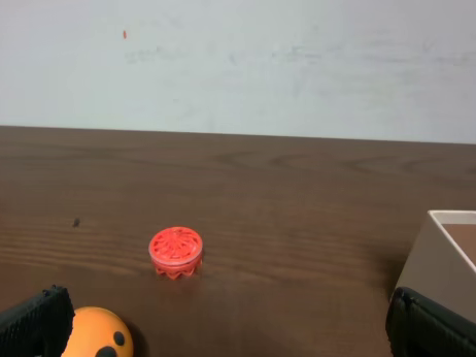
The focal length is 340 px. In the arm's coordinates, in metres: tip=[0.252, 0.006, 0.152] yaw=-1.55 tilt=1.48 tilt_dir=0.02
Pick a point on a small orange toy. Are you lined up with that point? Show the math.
Small orange toy: at (100, 345)
Going straight down, the gripper lands: below the picture
Gap right in the picture ~ -0.070 m
Gap up in the picture ~ 0.054 m
Picture right, in the arm's axes = (cos(yaw), sin(yaw)) = (cos(-1.55), sin(-1.55)) = (0.021, -1.000)
Picture up, in the arm's axes = (-sin(yaw), cos(yaw)) = (1.000, 0.021)
Move = gap right * picture right + gap up * picture up = -0.070 * (0.021, -1.000) + 0.054 * (1.000, 0.021) = (0.053, 0.071) m
Goal = tip + move = (0.252, 0.006) + (0.053, 0.071) = (0.305, 0.077) m
Length of the move = sqrt(0.053**2 + 0.071**2) = 0.089 m
Lined up (within 0.02 m)? 0.089 >= 0.02, so no
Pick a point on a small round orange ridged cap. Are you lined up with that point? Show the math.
Small round orange ridged cap: at (175, 244)
Going straight down, the gripper lands: below the picture
Gap right in the picture ~ -0.044 m
Gap up in the picture ~ 0.186 m
Picture right, in the arm's axes = (cos(yaw), sin(yaw)) = (cos(-1.55), sin(-1.55)) = (0.021, -1.000)
Picture up, in the arm's axes = (-sin(yaw), cos(yaw)) = (1.000, 0.021)
Move = gap right * picture right + gap up * picture up = -0.044 * (0.021, -1.000) + 0.186 * (1.000, 0.021) = (0.185, 0.048) m
Goal = tip + move = (0.252, 0.006) + (0.185, 0.048) = (0.437, 0.054) m
Length of the move = sqrt(0.185**2 + 0.048**2) = 0.191 m
Lined up (within 0.02 m)? 0.191 >= 0.02, so no
